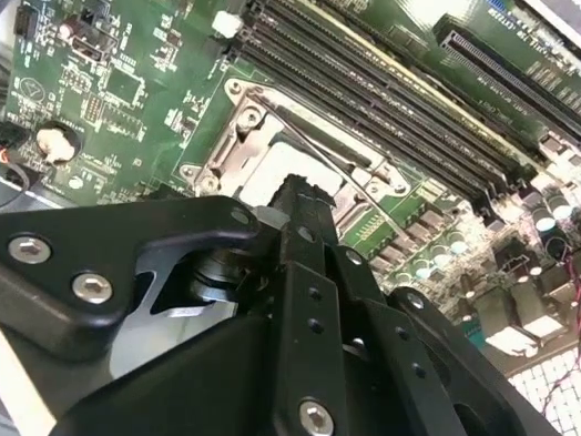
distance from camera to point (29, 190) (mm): 245
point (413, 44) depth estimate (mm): 177
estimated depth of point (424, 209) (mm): 228
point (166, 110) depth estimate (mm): 209
